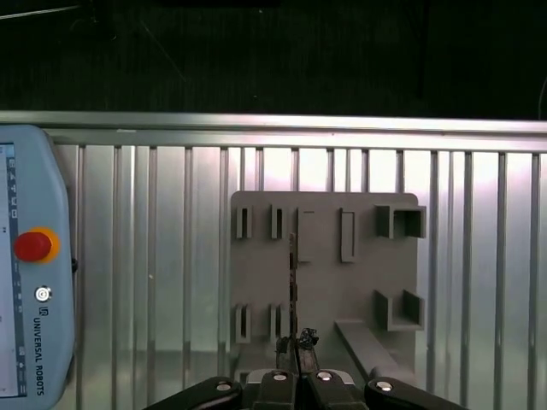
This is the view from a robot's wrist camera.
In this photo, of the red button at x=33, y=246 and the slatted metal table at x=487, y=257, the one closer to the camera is the red button.
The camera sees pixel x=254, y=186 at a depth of 377 millimetres.
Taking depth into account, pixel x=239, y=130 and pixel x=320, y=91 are 881 millimetres apart.
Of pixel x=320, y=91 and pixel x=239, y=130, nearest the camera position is pixel x=239, y=130.
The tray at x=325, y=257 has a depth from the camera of 374 millimetres.
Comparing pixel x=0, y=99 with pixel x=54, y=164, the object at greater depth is pixel x=0, y=99.
